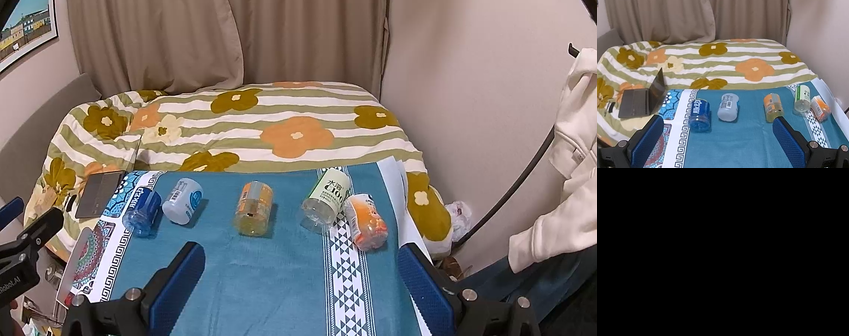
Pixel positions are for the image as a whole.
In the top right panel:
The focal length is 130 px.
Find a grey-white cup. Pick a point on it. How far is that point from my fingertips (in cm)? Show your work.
Where the fingertips would meet: at (718, 113), depth ≈ 13.1 cm
Grey-white cup: at (728, 107), depth ≈ 37.0 cm
Forward = object depth - fingertip depth = 37.0 - 13.1 = 23.9 cm
Right of the fingertips ≈ 3.0 cm
Down from the fingertips ≈ 4.7 cm
Straight-line distance = sqrt(forward^2 + right^2 + down^2) = sqrt(23.9^2 + 3.0^2 + 4.7^2) = 24.5 cm
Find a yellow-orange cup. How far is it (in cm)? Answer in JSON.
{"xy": [773, 107], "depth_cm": 35.7}
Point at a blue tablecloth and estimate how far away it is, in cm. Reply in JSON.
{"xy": [730, 150], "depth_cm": 31.8}
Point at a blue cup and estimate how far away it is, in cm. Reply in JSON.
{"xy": [699, 115], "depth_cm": 34.7}
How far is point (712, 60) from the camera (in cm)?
104.7
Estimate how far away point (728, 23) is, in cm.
138.3
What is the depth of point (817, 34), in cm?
84.0
